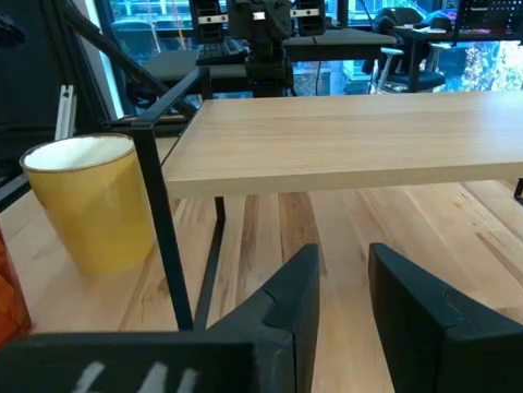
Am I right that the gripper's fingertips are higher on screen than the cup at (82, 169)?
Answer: no
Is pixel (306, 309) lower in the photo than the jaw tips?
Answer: yes
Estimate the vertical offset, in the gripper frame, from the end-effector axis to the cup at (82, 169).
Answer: down 2.5 centimetres
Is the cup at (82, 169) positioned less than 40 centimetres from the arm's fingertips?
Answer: yes
